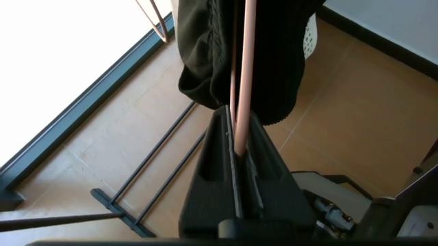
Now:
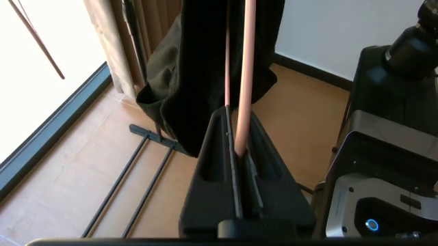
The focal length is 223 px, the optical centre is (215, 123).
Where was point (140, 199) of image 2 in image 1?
[186, 153]
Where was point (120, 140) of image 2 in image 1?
[175, 94]
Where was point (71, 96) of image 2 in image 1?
[137, 43]
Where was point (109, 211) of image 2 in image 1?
[157, 157]
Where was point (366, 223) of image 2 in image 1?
out of view
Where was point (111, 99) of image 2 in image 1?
[171, 52]
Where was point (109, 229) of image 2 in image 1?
[156, 172]
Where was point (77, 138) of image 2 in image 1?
[138, 85]
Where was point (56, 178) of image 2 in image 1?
[117, 118]
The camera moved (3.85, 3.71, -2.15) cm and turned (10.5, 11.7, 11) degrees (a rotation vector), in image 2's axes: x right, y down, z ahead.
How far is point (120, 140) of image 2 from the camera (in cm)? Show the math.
Match in image 1: (175, 94)
Lens distortion: small
Without the rotation = (175, 94) rotated by (-10.5, -11.7, -11) degrees = (125, 148)
Shift in y = 148 - 140 = 8 px, too small to triangulate
Depth by eye ~ 123.9 cm
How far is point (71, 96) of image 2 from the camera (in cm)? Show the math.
Match in image 1: (137, 43)
Lens distortion: small
Without the rotation = (137, 43) rotated by (-10.5, -11.7, -11) degrees = (75, 102)
Shift in y = 102 - 96 = 6 px, too small to triangulate
Depth by eye ~ 130.5 cm
